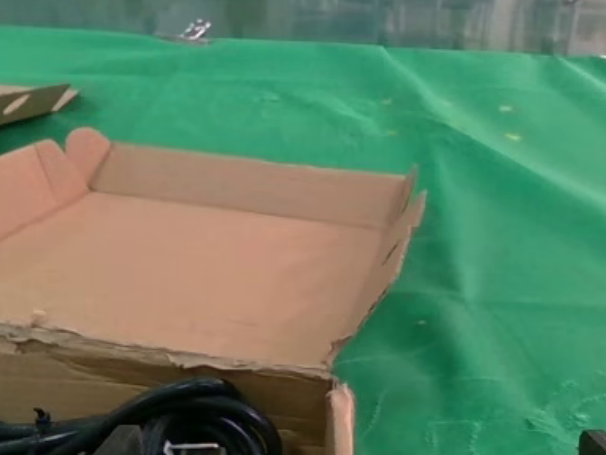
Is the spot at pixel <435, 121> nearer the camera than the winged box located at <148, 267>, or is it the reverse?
The winged box located at <148, 267> is closest.
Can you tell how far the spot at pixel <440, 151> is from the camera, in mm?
500 millimetres.
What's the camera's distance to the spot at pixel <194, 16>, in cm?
Estimated at 285.7 centimetres.
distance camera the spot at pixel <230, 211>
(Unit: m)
Roughly 0.433 metres.
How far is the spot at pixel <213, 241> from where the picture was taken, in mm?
Depth: 392 millimetres.
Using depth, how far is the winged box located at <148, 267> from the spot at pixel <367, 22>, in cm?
approx 252.3 centimetres
